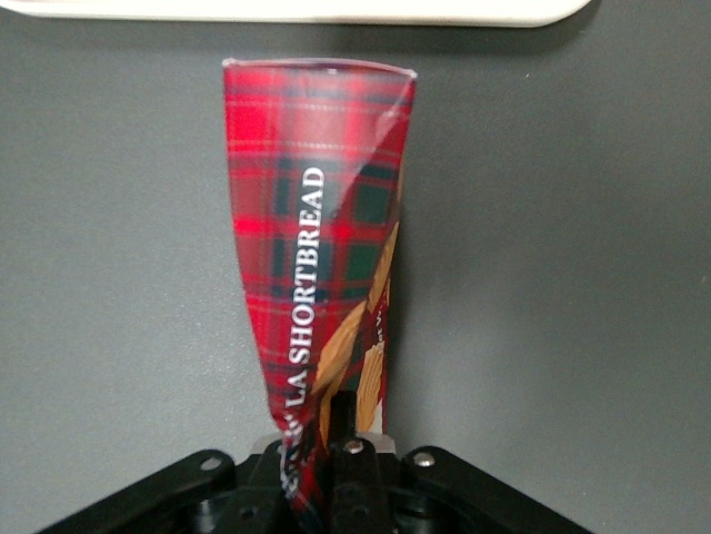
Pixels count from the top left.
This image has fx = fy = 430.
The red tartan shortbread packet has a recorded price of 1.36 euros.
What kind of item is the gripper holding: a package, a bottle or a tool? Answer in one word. Package
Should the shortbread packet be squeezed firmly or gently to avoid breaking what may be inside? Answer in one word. Gently
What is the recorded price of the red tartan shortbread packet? 1.36 euros
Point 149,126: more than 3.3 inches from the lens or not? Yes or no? yes
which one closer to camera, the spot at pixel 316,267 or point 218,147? the spot at pixel 316,267
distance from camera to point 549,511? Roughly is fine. 4 inches
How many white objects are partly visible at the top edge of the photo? Just one
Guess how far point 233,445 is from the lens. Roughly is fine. 8 inches
